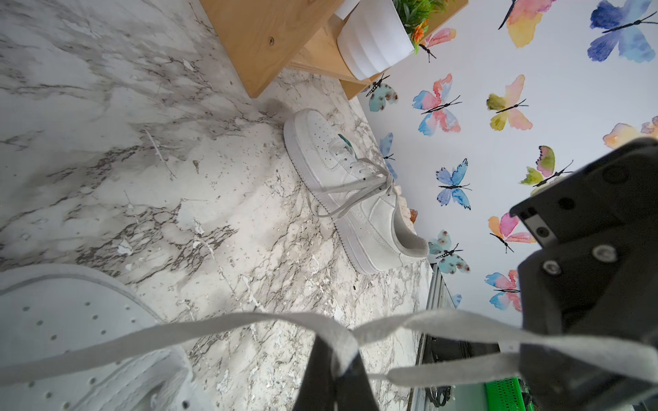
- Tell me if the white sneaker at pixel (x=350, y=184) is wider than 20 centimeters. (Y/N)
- N
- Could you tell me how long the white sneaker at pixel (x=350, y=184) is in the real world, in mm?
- 264 millimeters
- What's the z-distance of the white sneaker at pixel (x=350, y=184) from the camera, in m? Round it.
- 0.34 meters
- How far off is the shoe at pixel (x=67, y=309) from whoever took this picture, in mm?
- 106 millimeters
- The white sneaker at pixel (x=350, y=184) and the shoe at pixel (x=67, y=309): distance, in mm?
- 286 millimeters
